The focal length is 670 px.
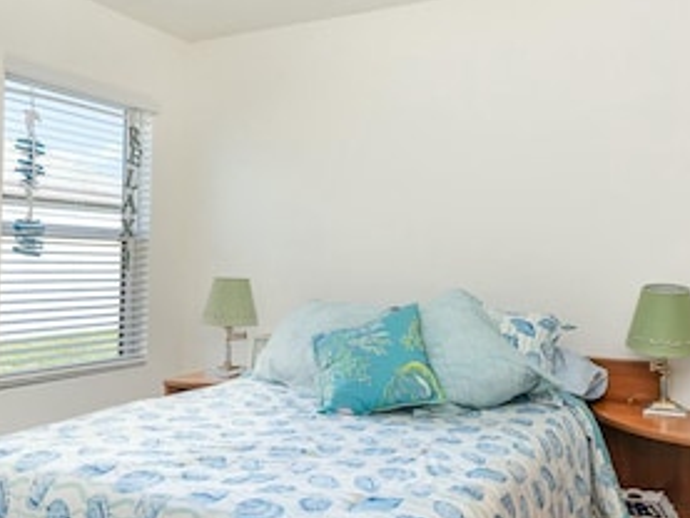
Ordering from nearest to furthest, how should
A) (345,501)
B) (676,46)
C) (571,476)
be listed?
1. (345,501)
2. (571,476)
3. (676,46)

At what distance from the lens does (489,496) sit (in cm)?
145

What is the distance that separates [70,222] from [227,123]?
1.00 metres

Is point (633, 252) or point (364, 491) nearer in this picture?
point (364, 491)

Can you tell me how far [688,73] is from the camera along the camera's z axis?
260 cm

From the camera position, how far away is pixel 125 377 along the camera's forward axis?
3.53 meters

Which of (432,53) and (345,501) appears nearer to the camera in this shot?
(345,501)

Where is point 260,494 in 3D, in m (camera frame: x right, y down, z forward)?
(-0.17, 0.49, 1.40)

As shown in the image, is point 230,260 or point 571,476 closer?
point 571,476

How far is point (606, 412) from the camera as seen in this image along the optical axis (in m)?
2.43

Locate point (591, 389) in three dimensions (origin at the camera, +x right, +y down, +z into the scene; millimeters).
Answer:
(938, 497, 2489)

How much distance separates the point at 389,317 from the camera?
2450 millimetres

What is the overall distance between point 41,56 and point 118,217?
0.86 m

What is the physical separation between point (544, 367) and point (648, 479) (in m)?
0.71

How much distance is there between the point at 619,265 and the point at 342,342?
120 centimetres

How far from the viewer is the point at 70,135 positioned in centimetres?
326

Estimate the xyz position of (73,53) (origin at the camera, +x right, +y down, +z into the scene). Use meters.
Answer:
(-1.26, -0.96, 3.20)

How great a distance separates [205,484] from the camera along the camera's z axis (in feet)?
4.76

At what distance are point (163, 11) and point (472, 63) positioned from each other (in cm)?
156

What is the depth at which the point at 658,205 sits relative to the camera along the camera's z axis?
2.63 metres

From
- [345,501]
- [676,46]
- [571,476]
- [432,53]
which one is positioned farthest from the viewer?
[432,53]

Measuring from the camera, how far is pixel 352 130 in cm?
335

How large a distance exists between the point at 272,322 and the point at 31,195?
128cm
